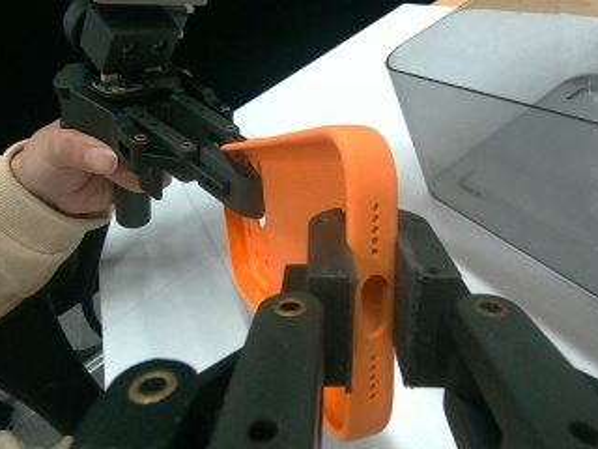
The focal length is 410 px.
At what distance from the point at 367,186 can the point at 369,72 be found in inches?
16.51

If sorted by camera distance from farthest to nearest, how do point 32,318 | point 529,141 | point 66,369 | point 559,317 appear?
point 66,369
point 32,318
point 559,317
point 529,141

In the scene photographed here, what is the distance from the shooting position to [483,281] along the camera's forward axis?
0.21 meters

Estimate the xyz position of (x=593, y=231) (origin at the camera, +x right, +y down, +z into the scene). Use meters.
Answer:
(0.121, 0.003, 0.158)

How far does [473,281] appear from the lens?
21.7cm

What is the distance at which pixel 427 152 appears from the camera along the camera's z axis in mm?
240

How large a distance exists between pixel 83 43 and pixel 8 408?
5.133ft

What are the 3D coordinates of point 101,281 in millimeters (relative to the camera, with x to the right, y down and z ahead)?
(-177, 52, 380)

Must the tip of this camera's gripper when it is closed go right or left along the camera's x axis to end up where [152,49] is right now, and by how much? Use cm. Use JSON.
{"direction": "left", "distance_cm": 9.8}

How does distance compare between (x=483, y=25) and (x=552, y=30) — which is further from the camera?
(x=552, y=30)

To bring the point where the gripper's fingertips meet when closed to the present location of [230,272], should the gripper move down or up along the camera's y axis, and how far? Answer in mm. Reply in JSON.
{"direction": "down", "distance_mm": 30}

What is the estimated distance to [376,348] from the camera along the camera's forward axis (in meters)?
0.09

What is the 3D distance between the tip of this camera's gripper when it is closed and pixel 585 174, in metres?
0.10

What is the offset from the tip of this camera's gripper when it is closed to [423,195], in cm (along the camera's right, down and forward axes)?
(7.1, -2.7, 16.9)

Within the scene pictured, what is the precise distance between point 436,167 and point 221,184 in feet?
0.42

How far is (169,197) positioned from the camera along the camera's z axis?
0.44 m

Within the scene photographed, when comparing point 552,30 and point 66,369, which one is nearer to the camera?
point 552,30

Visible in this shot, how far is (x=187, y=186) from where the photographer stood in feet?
1.44

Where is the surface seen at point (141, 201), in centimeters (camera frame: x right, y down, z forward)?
(-10.9, -1.6, 29.2)

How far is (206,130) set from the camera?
0.772 feet

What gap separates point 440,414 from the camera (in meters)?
0.18

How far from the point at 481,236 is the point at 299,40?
3.070ft

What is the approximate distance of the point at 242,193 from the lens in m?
0.20

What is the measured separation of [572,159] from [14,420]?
1710 millimetres

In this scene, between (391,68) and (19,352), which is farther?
(19,352)

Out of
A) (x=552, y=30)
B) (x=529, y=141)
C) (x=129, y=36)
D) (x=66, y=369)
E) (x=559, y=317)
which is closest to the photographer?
(x=529, y=141)

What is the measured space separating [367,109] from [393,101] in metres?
0.03
